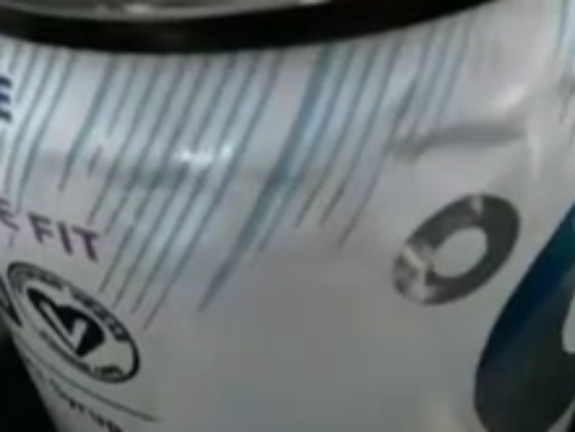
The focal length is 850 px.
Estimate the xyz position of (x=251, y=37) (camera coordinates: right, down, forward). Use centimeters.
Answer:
(-0.2, -1.1, 4.9)

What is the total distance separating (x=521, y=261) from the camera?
0.065m

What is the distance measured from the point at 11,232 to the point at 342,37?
0.029 meters

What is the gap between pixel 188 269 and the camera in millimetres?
59

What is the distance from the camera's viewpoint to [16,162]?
2.26 inches

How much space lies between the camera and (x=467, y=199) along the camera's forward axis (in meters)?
0.059

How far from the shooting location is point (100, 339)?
0.215 feet

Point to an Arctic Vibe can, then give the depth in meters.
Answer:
(269, 165), 0.054 meters

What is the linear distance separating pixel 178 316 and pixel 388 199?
1.8 centimetres

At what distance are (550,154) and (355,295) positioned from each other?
0.017 meters

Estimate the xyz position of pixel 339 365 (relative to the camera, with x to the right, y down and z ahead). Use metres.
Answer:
(0.004, 0.011, 0.065)

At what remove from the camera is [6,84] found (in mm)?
54

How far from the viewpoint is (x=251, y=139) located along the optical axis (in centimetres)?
5.3

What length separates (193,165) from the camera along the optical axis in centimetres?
5.4
